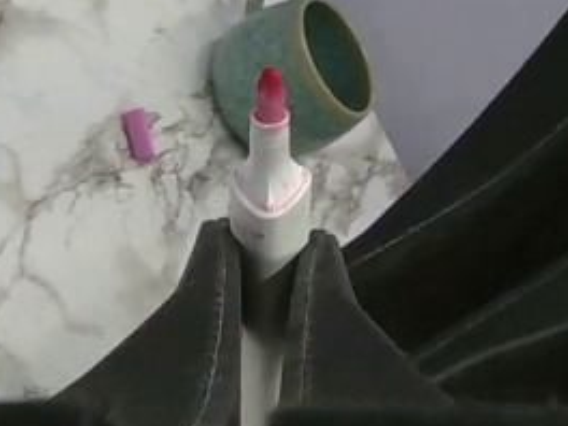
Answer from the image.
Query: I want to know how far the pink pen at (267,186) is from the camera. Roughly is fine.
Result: Around 0.12m
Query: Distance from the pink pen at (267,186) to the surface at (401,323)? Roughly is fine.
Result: Around 0.08m
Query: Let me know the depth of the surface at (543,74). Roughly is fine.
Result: Around 0.19m
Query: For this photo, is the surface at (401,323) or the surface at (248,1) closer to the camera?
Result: The surface at (401,323)
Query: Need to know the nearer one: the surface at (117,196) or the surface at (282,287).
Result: The surface at (282,287)
